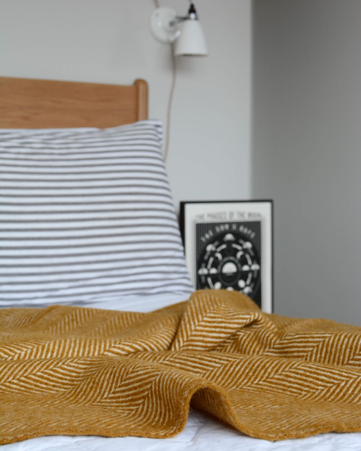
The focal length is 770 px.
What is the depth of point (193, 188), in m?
2.715
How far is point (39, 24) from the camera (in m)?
2.431
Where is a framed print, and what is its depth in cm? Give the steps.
Position in the image: (230, 247)
Edge pixels: (197, 202), (272, 310)
Apparent span = √((272 - 197)² + (310 - 202)²) = 131 px
True span ≈ 42.8 cm
Distance from the camera = focal length × true span / apparent span = 770 × 42.8 / 131 = 251.6 cm
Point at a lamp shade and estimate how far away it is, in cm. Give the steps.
Position in the image: (191, 39)
Edge pixels: (190, 55), (192, 19)
Apparent span = √((192 - 190)² + (55 - 19)²) = 36 px
True span ≈ 11.4 cm
Distance from the camera = focal length × true span / apparent span = 770 × 11.4 / 36 = 243.8 cm
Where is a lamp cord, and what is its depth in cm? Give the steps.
Position in the image: (170, 102)
Edge pixels: (164, 162), (173, 45)
Apparent span = √((173 - 164)² + (162 - 45)²) = 117 px
True span ≈ 40.5 cm
Distance from the camera = focal length × true span / apparent span = 770 × 40.5 / 117 = 266.5 cm
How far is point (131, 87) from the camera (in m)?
2.533
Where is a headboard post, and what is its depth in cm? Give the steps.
Position in the image: (141, 99)
Edge pixels: (140, 78), (142, 120)
Apparent span = √((142 - 140)² + (120 - 78)²) = 42 px
True span ≈ 13.7 cm
Distance from the camera = focal length × true span / apparent span = 770 × 13.7 / 42 = 251.2 cm
